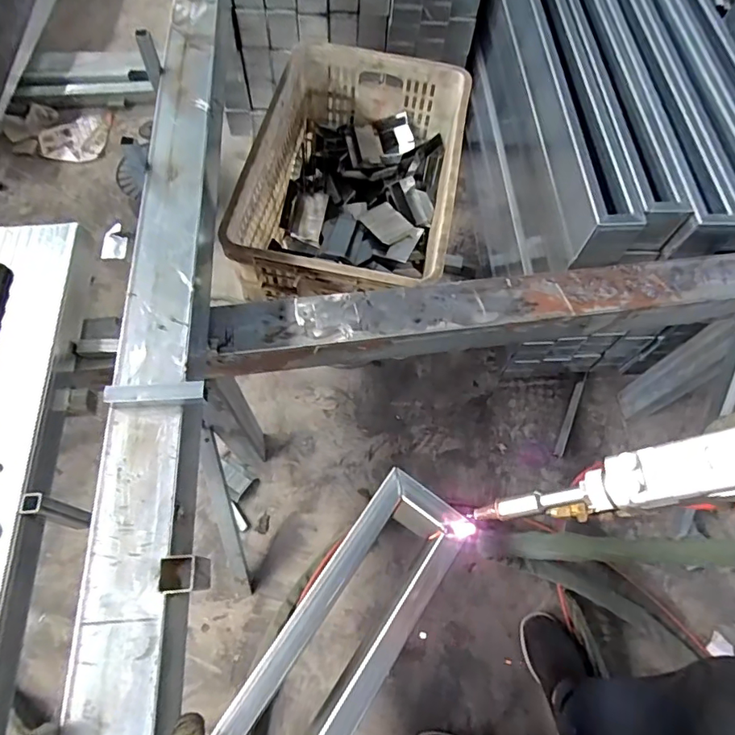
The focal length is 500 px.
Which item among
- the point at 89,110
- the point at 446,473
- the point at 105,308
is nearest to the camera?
the point at 446,473

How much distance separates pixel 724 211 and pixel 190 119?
2.802ft

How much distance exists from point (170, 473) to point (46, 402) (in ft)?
0.768

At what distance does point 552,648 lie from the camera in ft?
3.482

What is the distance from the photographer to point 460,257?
5.056ft

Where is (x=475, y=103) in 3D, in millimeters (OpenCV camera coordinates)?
(330, -811, 1523)

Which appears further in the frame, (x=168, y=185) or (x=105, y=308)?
(x=105, y=308)

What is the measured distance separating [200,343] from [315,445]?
0.674 m

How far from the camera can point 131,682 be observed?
1.422 feet

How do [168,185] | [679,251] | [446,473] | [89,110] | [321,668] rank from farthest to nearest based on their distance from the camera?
[89,110] > [446,473] > [321,668] > [679,251] > [168,185]

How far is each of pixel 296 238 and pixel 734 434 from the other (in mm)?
905

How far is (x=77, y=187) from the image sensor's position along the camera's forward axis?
1548mm

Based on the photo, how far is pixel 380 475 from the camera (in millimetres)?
1265

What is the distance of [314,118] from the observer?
108.8 centimetres

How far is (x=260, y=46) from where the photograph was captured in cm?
135.0

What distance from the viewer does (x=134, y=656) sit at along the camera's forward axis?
44.2 cm

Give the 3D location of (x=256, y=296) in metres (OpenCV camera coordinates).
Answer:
(-0.196, -0.126, 0.878)

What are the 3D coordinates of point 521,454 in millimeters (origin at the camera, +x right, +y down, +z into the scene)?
(404, 230, 1304)

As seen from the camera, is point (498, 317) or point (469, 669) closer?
point (498, 317)

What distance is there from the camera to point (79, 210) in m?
1.522

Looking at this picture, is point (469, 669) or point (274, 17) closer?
point (469, 669)

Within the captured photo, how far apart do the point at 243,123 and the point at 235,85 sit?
16.6 cm

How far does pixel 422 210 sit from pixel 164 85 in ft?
1.712
